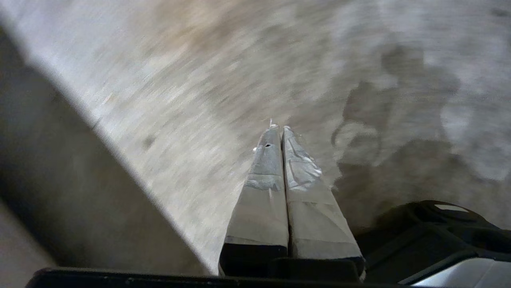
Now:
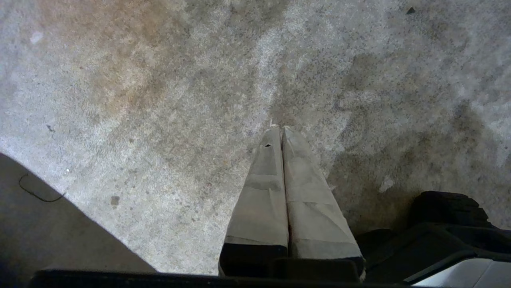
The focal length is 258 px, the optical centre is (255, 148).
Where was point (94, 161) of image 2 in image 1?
[136, 96]
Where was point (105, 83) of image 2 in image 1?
[173, 14]
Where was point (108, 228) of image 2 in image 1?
[134, 169]
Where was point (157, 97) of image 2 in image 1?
[223, 43]
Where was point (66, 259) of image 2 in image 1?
[80, 191]
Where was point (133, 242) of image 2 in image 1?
[156, 189]
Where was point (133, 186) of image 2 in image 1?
[172, 130]
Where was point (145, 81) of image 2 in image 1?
[215, 23]
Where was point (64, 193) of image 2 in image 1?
[96, 121]
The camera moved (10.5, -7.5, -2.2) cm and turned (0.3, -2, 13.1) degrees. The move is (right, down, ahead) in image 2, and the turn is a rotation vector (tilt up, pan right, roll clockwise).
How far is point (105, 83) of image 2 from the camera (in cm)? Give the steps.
Match in image 1: (173, 14)
Lens distortion: small
Corrected for the turn = (173, 14) rotated by (-0.3, 2, -13.1) degrees = (155, 38)
Disparity in x = 155 - 105 = 50 px
Pixels from centre = 155 - 255 = -100 px
Depth = (focal length × move right - pixels from centre × move ahead) / disparity = (258 × 10.5 - (-100) × (-2.2)) / 50 = (2709 - 220) / 50 = 2489 / 50 = 49.8 cm
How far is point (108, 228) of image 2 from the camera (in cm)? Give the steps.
Match in image 1: (134, 169)
Lens distortion: small
Corrected for the turn = (134, 169) rotated by (-0.3, 2, -13.1) degrees = (153, 196)
Disparity in x = 153 - 108 = 45 px
Pixels from centre = 153 - 255 = -102 px
Depth = (focal length × move right - pixels from centre × move ahead) / disparity = (258 × 10.5 - (-102) × (-2.2)) / 45 = (2709 - 224.4) / 45 = 2484.6 / 45 = 55.2 cm
